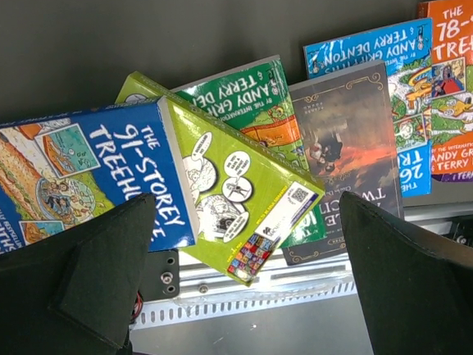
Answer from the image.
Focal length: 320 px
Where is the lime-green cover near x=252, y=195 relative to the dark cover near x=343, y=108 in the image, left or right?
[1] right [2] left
[2]
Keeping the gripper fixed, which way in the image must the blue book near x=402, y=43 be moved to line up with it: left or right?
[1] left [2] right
[1]
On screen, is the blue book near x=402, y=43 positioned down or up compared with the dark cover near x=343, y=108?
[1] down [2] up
[2]
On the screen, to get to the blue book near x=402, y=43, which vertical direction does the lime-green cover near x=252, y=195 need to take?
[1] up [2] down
[1]
